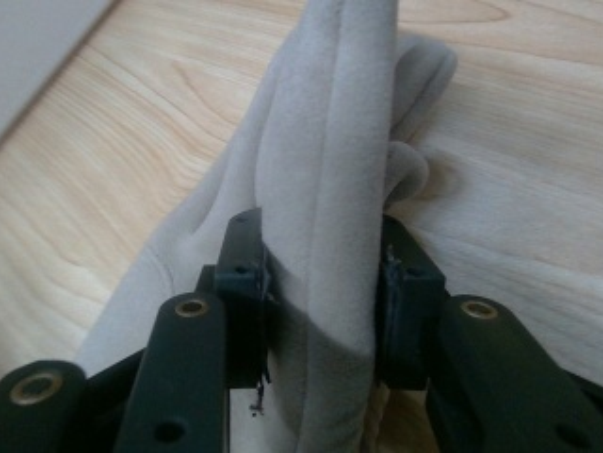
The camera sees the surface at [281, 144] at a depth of 8.8 centimetres.
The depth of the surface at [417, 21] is 15.4 centimetres.
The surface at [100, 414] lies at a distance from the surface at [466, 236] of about 10.0 centimetres.
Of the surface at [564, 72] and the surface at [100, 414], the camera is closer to the surface at [100, 414].
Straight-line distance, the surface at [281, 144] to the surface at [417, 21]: 9.9 centimetres.
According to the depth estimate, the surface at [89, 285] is 15.3 centimetres from the camera.
